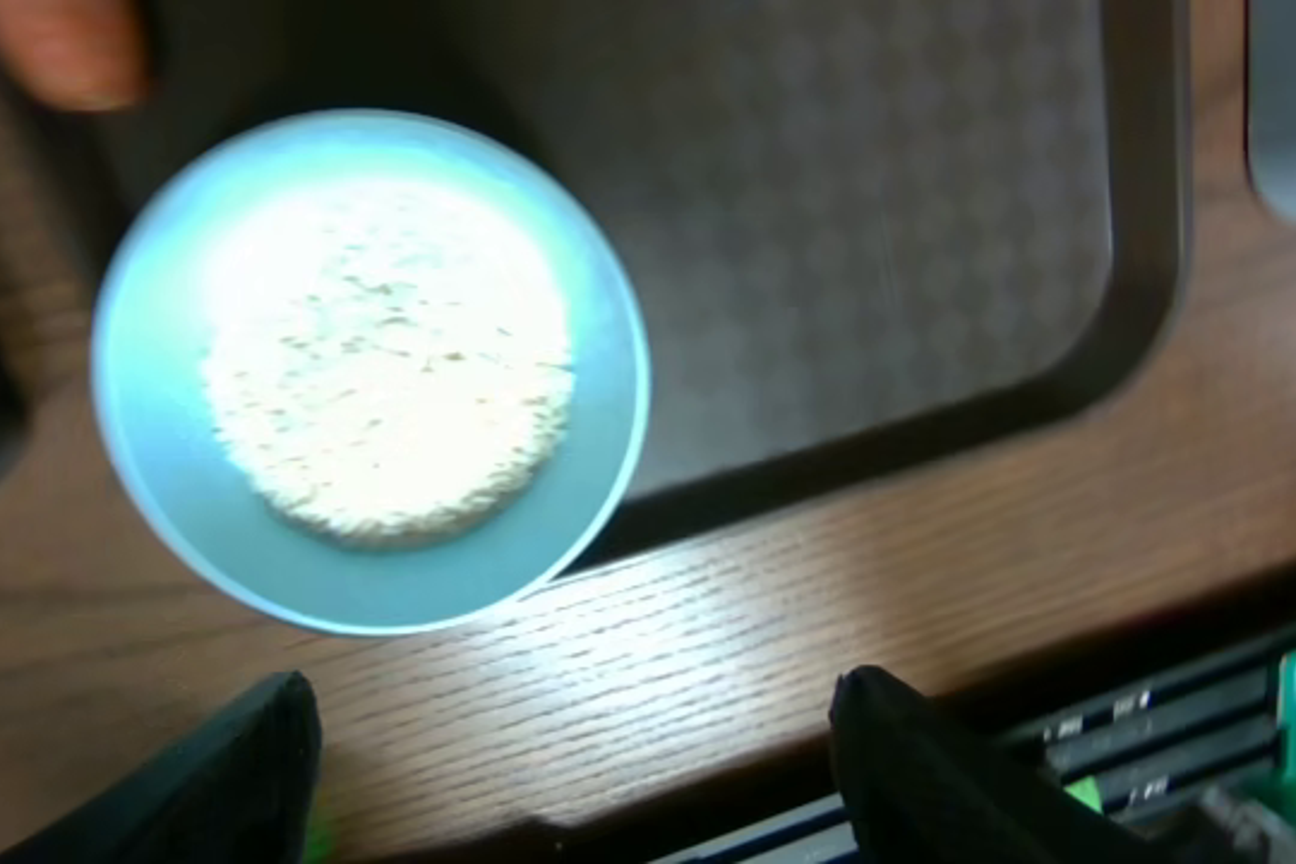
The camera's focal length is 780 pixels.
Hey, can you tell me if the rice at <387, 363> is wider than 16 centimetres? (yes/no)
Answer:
No
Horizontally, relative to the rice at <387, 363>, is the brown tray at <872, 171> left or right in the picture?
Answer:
right
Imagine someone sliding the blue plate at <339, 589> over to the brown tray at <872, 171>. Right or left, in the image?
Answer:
right
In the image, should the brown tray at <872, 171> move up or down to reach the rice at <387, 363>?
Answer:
down
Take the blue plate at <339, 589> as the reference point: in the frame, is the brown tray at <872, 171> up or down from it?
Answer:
up
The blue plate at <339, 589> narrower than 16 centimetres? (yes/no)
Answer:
Yes
